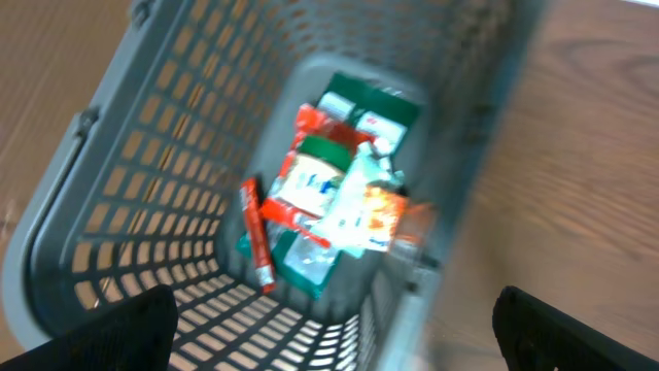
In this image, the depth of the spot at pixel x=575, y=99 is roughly 46.8cm.
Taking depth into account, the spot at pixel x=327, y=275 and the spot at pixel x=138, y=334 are 39.1cm apart.
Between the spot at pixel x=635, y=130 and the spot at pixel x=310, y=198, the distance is 44.7cm.
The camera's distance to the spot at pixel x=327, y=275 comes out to 46.1cm.
